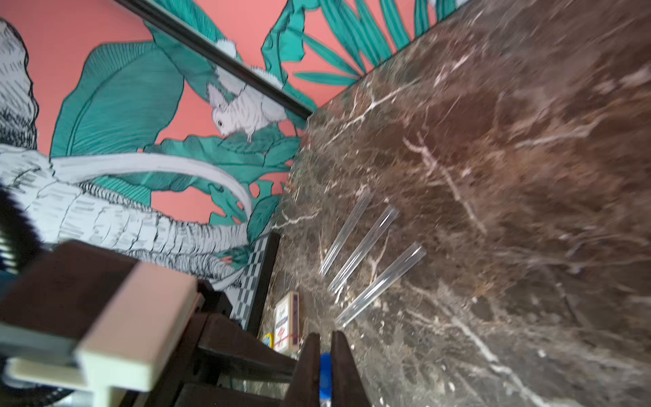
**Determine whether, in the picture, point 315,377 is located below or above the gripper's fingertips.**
below

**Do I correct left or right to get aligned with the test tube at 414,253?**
right

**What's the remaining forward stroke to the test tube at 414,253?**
129 millimeters

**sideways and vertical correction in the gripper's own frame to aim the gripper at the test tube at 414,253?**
right 94 millimeters, then down 55 millimeters

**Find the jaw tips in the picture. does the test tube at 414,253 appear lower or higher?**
higher

